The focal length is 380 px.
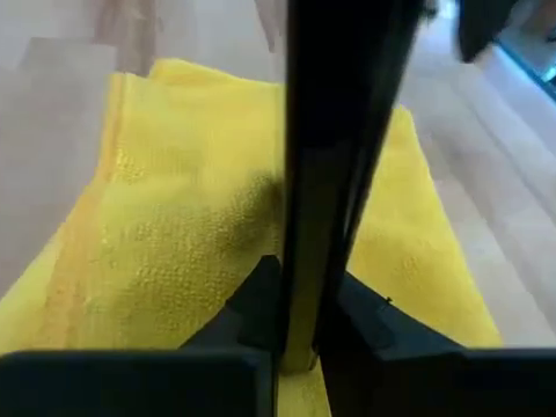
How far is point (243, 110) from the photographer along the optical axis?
18.6cm

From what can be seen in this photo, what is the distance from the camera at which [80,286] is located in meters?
0.113

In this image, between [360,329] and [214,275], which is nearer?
[360,329]

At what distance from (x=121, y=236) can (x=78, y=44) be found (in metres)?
0.137

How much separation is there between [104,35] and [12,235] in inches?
5.59

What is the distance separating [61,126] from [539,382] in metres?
0.180

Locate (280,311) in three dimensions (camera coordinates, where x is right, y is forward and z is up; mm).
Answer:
(1, 81, -22)

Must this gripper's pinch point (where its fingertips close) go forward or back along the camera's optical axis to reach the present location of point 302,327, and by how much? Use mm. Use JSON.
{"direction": "back", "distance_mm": 25}

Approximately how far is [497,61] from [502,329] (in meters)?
0.274

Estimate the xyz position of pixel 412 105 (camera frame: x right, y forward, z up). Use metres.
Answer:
(0.088, 0.249, 0.067)

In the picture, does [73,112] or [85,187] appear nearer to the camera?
[85,187]

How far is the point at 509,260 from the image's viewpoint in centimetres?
17.9

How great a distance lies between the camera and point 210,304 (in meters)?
0.120

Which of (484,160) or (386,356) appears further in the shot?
(484,160)

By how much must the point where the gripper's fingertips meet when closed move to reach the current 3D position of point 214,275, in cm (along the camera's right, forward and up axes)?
(-2.7, 1.7, -0.2)

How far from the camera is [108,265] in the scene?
0.391ft

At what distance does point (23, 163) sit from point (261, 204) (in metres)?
0.095

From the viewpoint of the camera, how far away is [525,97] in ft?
0.985

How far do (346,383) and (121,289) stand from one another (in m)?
0.076

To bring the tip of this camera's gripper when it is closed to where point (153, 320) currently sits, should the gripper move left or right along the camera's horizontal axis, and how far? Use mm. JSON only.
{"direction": "left", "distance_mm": 44}

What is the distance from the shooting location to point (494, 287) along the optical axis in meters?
0.165

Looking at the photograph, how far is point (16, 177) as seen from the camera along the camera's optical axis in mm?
138

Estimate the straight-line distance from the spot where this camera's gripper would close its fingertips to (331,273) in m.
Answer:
0.040

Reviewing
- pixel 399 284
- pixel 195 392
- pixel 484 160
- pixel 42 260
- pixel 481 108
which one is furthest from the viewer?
pixel 481 108

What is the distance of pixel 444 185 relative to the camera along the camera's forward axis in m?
0.202

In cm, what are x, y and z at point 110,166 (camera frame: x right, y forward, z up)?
(-6.6, 14.5, 1.7)

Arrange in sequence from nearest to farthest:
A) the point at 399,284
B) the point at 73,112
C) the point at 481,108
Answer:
the point at 399,284 → the point at 73,112 → the point at 481,108
